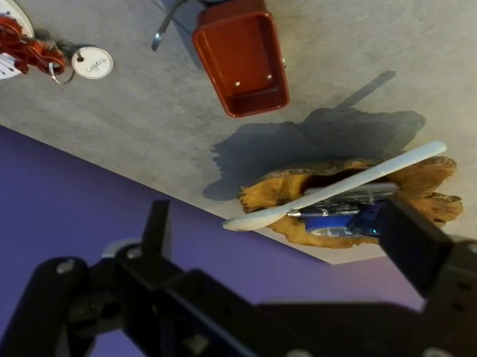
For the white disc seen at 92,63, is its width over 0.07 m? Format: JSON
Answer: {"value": false}
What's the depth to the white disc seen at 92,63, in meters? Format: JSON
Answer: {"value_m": 0.309}
